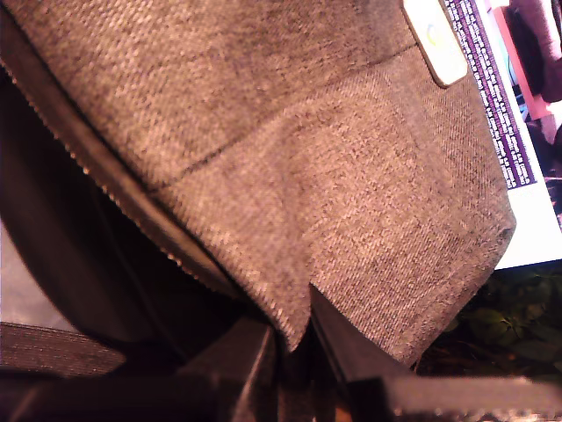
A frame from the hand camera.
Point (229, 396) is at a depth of 0.063 m.
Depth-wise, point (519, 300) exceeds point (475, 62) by 0.085 m.
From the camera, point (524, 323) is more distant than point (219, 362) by 0.471 m.
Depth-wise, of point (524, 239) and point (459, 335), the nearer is point (524, 239).
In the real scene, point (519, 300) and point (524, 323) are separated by 0.031 m, point to point.
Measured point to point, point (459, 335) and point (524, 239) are 0.198 m apart.
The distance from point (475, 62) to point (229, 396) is 0.517 m.
